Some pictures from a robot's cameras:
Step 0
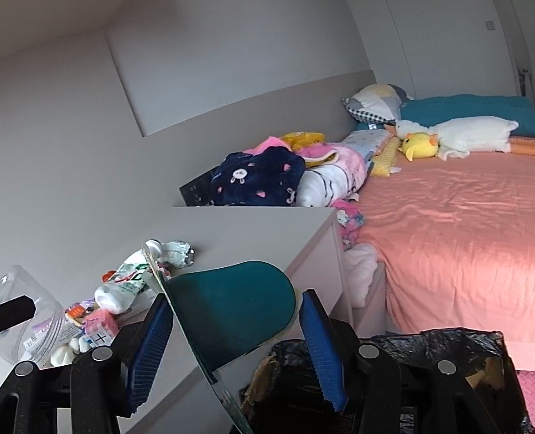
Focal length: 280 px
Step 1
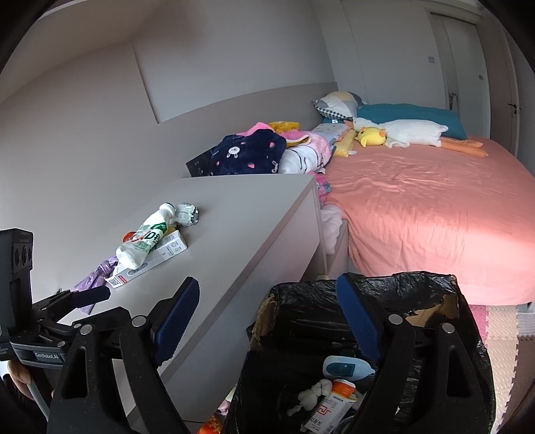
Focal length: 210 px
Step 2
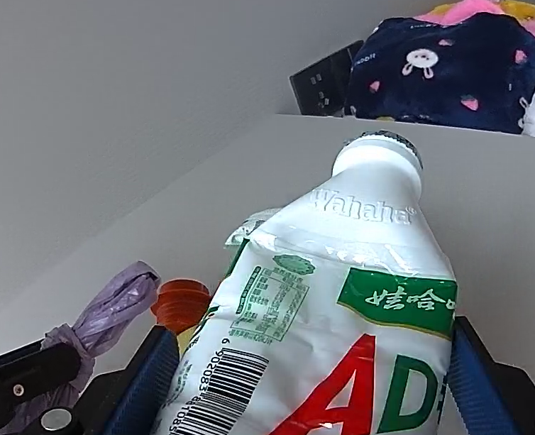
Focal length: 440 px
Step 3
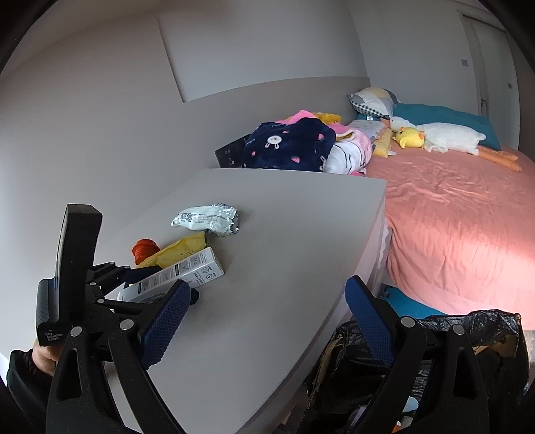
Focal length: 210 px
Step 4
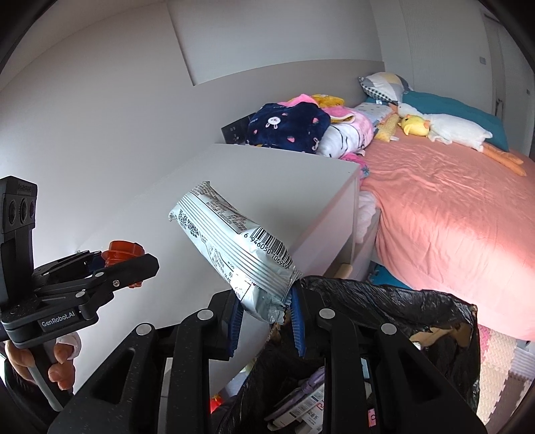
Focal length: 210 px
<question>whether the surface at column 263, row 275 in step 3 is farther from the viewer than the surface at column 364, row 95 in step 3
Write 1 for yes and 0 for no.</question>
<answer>0</answer>
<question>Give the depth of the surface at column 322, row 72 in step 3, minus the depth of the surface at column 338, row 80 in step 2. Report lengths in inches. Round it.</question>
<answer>14 in.</answer>
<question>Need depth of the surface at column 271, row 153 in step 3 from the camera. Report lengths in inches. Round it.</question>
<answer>Roughly 22 in.</answer>
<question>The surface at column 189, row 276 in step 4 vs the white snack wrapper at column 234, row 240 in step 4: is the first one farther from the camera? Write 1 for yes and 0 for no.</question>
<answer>1</answer>
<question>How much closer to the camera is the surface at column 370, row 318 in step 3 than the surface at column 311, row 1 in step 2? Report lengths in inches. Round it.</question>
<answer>20 in.</answer>
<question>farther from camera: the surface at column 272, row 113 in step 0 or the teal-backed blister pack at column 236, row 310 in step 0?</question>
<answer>The surface at column 272, row 113 in step 0.</answer>
